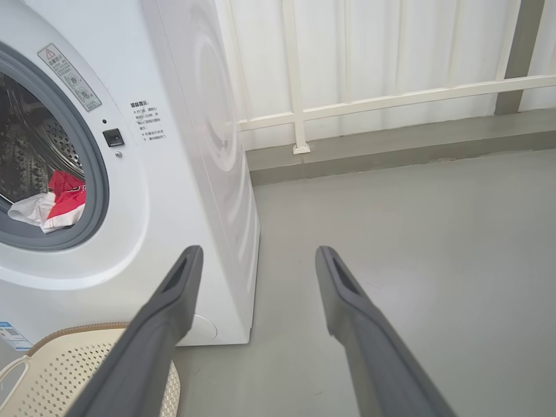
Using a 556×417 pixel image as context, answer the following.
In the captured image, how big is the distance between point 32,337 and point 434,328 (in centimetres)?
90.2

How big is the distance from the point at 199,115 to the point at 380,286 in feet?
1.88

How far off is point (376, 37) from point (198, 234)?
3.874 feet

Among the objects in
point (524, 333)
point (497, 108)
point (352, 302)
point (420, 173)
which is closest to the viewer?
point (352, 302)

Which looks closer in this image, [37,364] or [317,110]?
[37,364]

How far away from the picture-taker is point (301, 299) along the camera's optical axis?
70.5 cm

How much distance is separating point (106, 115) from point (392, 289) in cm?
68.3

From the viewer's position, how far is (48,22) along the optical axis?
0.29m

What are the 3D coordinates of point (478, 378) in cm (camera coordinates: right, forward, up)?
(35.5, 50.1, -30.0)

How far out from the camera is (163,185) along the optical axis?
384mm

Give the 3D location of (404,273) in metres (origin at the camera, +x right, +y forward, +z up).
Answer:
(0.319, 0.743, -0.166)

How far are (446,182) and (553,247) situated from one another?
1.336 ft

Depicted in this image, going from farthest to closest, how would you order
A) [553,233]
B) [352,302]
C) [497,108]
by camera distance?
1. [497,108]
2. [553,233]
3. [352,302]

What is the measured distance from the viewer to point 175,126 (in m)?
0.35

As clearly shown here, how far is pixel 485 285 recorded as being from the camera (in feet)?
2.22

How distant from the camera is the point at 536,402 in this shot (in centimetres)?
45.4

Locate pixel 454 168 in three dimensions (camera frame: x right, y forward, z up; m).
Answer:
(0.675, 1.170, 0.150)

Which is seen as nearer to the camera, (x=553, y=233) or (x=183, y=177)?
(x=183, y=177)

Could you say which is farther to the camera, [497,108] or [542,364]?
[497,108]

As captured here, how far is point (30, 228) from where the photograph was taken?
48.9 centimetres

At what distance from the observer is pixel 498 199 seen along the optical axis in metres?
0.96

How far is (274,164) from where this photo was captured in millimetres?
1300

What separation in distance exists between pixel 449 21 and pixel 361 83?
0.37 metres
